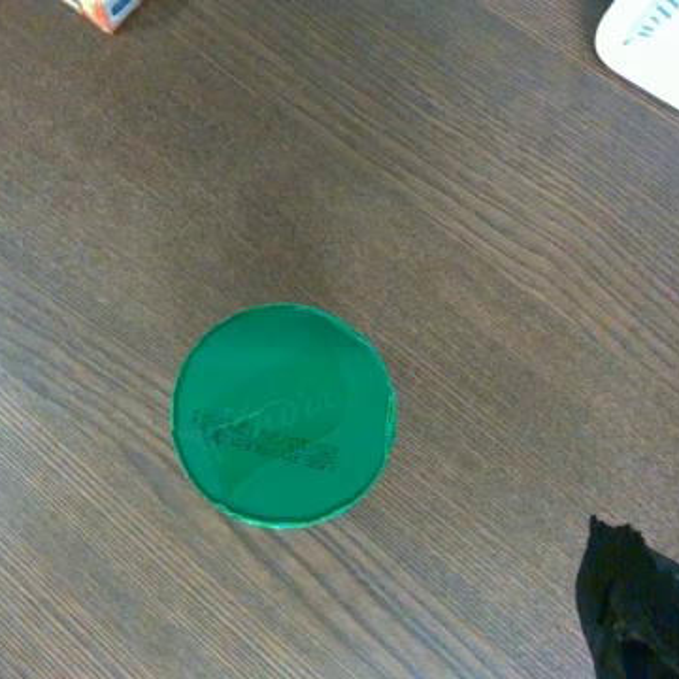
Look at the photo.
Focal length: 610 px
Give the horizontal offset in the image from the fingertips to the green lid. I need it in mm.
It comes to 7 mm right.
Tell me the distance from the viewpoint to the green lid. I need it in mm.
The green lid sits about 178 mm away.
